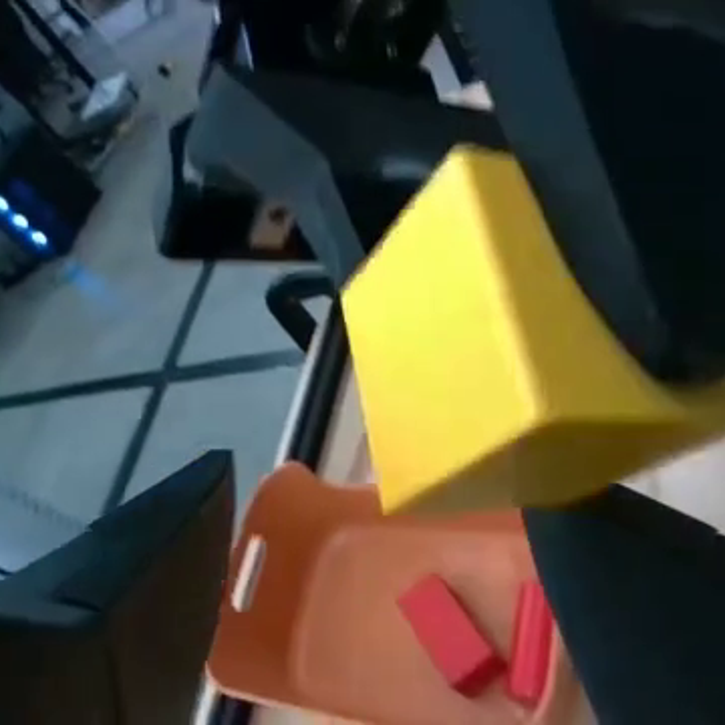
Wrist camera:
Pushing the yellow block at [516, 411] rightward: does that bring it nearer the image centre?
no
Which of the image's two halves, right or left, should you print if you want the yellow block at [516, 411] in the print?
right
